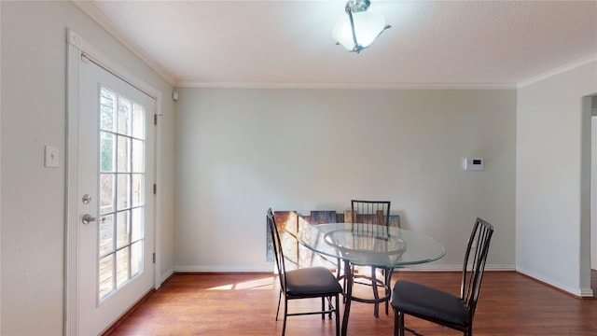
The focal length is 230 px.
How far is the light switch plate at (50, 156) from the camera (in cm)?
135.6
